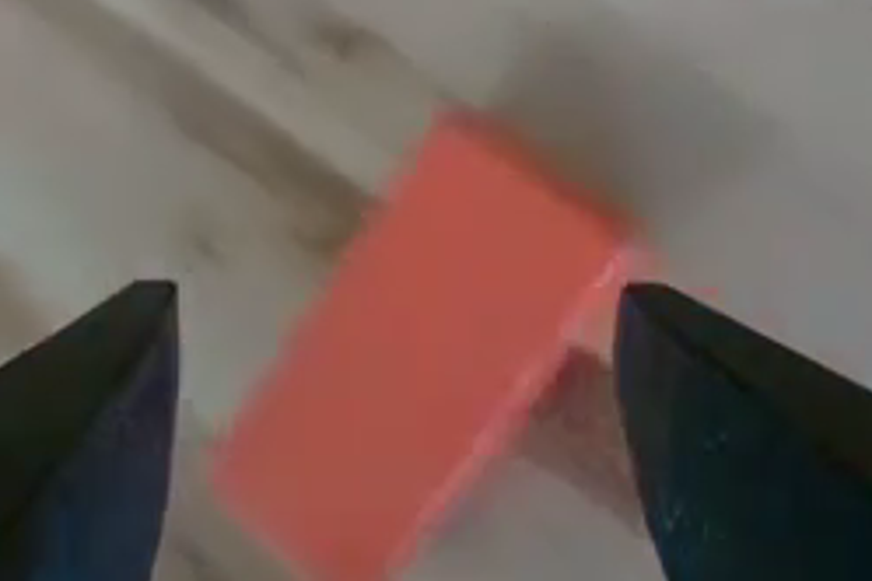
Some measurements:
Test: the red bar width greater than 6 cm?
No
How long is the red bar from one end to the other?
close to 6.0 cm
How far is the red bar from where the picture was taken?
14.3 cm, roughly.
